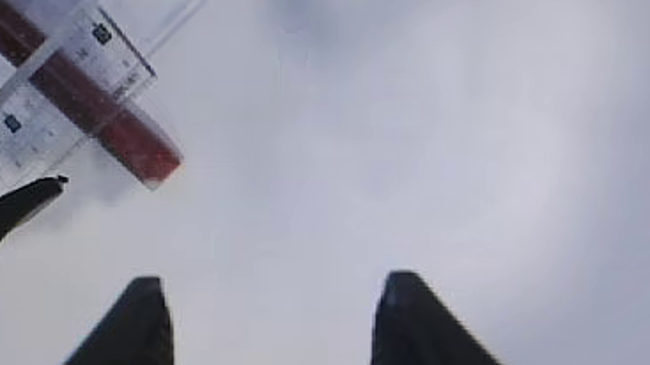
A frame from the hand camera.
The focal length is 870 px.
Moving straight along its axis, the tool tip reaches the level of the red pen @ <131, 137> after 16 centimetres.
Taken left-right from the claw, the red pen @ <131, 137> is located 4 centimetres to the left.
